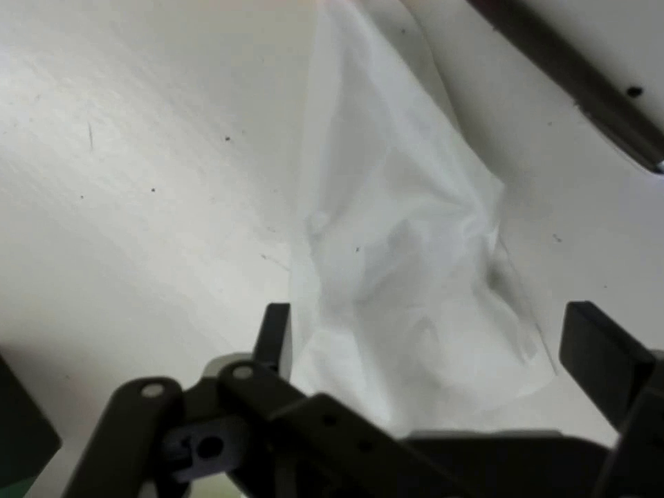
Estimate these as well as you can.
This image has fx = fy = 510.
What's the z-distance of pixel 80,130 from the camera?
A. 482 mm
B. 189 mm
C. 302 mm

B

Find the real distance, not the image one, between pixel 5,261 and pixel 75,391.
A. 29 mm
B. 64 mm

B

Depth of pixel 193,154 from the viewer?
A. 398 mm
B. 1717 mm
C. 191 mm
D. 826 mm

C

